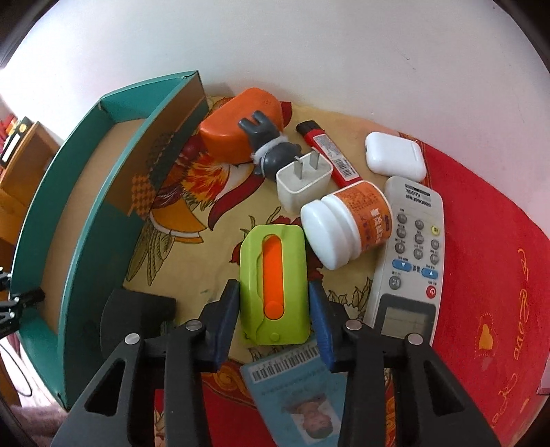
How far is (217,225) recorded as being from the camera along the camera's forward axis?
0.149 m

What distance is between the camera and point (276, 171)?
5.39 inches

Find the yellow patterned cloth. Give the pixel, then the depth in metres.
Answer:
(193,254), 0.142 metres

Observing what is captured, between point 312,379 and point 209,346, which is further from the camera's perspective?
point 312,379

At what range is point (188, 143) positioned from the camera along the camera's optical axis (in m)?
0.183

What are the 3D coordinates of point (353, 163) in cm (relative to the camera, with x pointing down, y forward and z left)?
(-5.6, 16.1, -6.5)

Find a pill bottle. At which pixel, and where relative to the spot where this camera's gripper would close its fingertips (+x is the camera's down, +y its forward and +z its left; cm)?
(347, 226), offset (-3.9, -2.8, -3.5)

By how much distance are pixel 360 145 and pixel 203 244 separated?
15.6 centimetres

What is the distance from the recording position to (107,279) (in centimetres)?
11.6

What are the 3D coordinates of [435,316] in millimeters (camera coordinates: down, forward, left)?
(55, 101, -104)

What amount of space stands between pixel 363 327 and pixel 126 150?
0.178 meters

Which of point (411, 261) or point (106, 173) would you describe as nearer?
point (411, 261)

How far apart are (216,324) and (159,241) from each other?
100 millimetres

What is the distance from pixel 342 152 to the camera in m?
0.166

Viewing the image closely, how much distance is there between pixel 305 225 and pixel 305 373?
0.287 feet

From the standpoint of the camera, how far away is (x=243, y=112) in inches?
5.50

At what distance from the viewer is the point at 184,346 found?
6.1 cm

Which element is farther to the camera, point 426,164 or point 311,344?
point 426,164

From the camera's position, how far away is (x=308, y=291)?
113 millimetres

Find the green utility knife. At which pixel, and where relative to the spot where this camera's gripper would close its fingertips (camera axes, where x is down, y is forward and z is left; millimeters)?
(273, 285), offset (-7, -17, 2)
